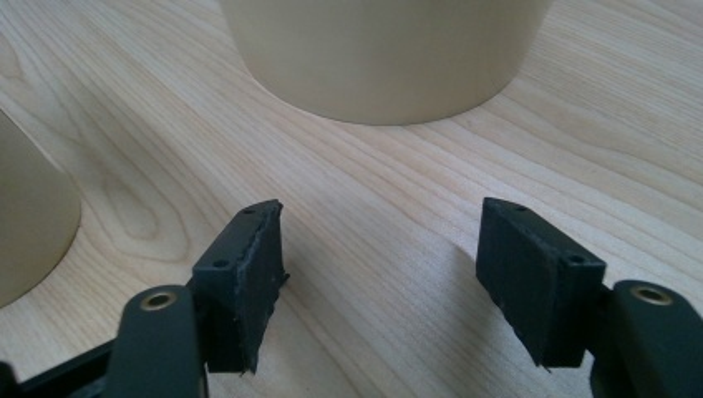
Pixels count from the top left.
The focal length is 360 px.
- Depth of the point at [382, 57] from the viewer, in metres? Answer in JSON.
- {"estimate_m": 0.112}
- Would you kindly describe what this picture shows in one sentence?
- Two black gripper fingers are held apart over a light wood-grain surface, with two beige rounded objects partly in view at the top and left.
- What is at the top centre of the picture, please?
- A beige, rounded object, partly visible
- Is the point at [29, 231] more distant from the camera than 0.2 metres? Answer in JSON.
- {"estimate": false}
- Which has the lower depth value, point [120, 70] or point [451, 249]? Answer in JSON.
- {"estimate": "point [451, 249]"}
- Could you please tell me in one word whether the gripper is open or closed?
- Open
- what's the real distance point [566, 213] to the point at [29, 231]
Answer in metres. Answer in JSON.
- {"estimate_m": 0.159}
